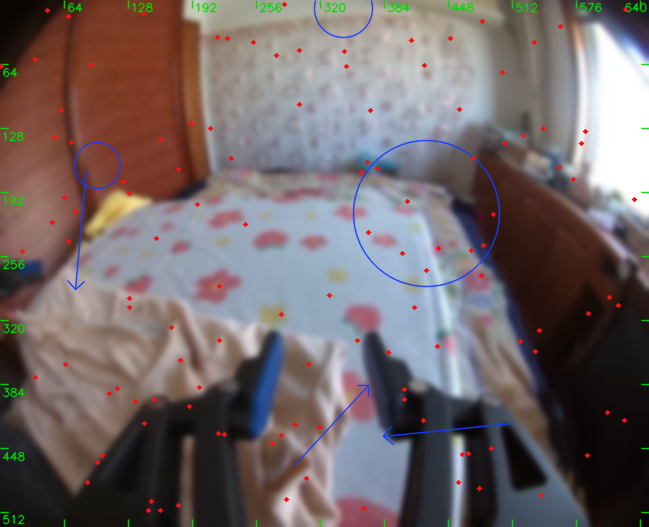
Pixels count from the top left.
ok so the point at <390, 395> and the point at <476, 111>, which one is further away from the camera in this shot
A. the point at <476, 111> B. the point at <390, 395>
A. the point at <476, 111>
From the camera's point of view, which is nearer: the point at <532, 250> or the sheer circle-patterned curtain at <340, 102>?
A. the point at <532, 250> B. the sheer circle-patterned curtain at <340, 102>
A. the point at <532, 250>
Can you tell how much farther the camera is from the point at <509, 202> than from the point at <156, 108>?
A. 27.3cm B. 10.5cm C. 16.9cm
A. 27.3cm
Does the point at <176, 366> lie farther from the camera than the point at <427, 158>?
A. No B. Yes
A. No
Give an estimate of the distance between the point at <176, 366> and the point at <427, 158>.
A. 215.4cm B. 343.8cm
A. 215.4cm
